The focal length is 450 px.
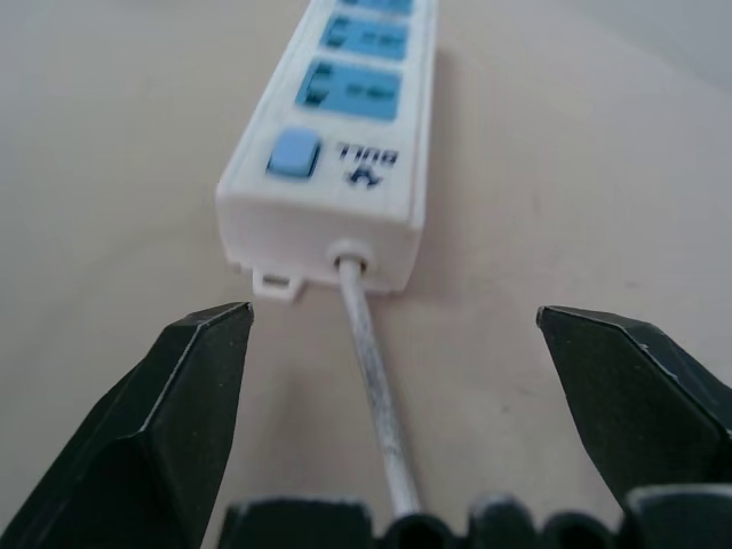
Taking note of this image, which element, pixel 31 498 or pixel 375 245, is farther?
pixel 375 245

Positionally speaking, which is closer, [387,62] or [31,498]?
[31,498]

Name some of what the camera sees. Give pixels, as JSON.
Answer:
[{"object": "thin white cord", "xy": [373, 384]}]

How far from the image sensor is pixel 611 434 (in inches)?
2.99

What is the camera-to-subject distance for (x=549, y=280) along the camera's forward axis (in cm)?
17.0

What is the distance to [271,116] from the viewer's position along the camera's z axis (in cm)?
14.7

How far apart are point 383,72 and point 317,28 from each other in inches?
1.55

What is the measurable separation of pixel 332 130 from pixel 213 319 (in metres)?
0.087

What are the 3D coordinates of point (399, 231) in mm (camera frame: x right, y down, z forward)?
(11, -12, 128)

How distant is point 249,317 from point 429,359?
2.49 inches

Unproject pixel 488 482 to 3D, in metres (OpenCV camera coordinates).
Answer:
(0.035, 0.056, 0.121)

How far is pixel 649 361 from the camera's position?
67 millimetres

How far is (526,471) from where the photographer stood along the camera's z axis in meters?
0.124

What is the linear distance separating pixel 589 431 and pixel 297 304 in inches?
3.73

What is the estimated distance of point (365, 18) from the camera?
0.633 feet

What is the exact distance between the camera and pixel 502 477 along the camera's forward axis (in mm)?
122

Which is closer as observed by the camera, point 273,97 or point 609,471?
point 609,471

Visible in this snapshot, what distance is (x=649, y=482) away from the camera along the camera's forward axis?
68mm
